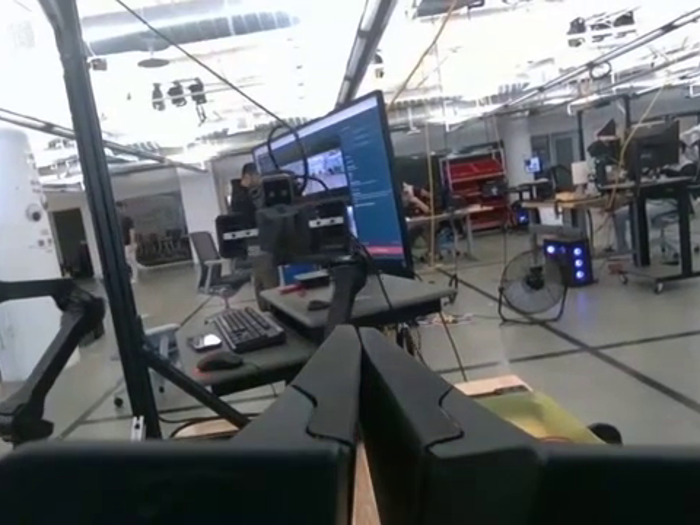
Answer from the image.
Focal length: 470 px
Input: I'm checking: pixel (206, 254) further than 8 m from the camera? Yes or no?
Output: no
Input: How much distance separates the camera from pixel (687, 88), in m?
Output: 5.21 m
Input: quick check: pixel (430, 425) or pixel (525, 101) closer to cam?
Output: pixel (430, 425)
Input: in the picture how much farther away pixel (465, 292) is than pixel (228, 26)
In m, please.
Output: 1.30 m
Input: Give me the range from the camera to pixel (635, 56). In m, please.
Output: 5.11 m
Input: Find the distance between pixel (430, 425) and pixel (635, 56). In m, please.
Output: 6.19 m
